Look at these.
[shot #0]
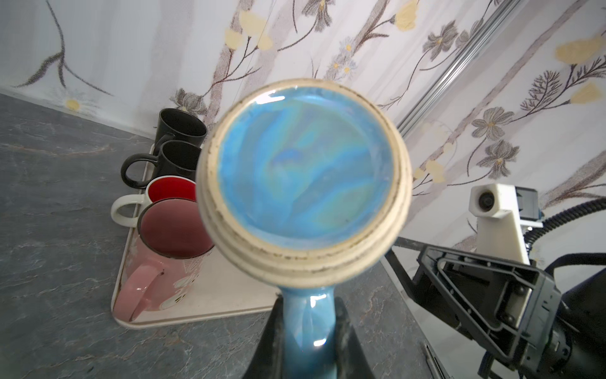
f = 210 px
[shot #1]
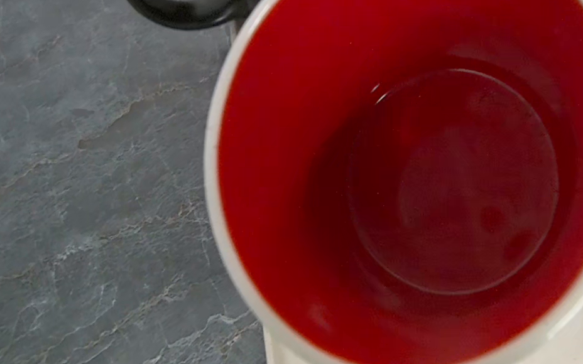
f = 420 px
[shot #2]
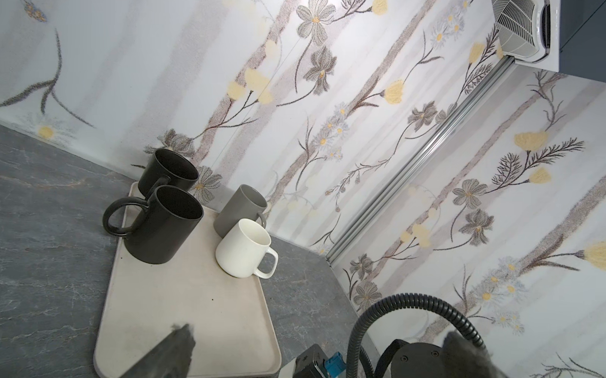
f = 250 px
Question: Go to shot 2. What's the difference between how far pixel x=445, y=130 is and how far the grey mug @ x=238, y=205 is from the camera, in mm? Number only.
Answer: 330

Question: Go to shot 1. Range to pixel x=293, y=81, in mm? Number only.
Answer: 109

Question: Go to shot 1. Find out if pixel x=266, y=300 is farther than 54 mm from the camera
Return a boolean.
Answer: True

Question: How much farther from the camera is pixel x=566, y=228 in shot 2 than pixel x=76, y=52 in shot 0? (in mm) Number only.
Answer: 198

